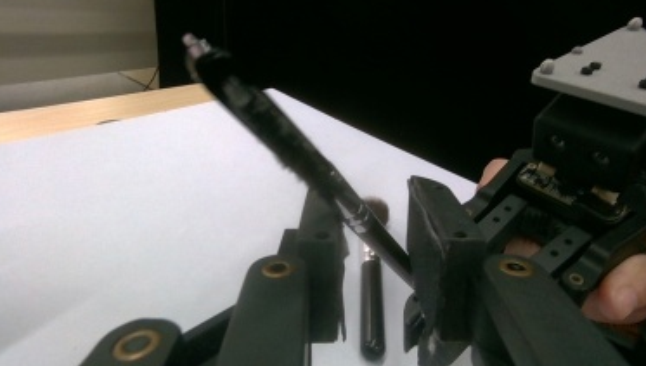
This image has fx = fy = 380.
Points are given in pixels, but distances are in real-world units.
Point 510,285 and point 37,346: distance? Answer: The distance is about 24.1 cm.
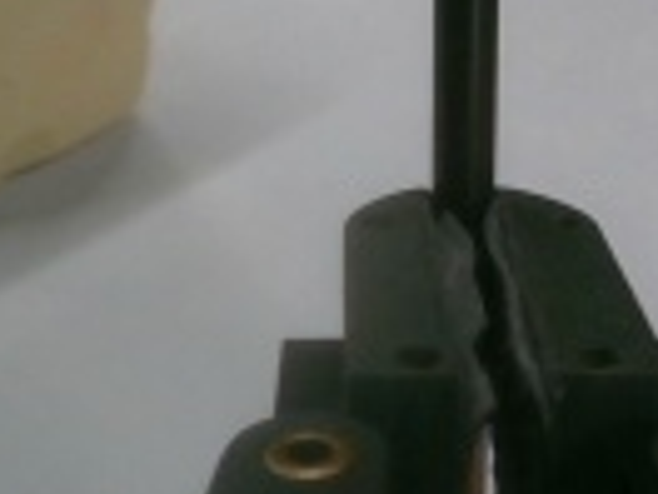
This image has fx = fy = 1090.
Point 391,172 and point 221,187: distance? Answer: The distance is about 4.9 cm.
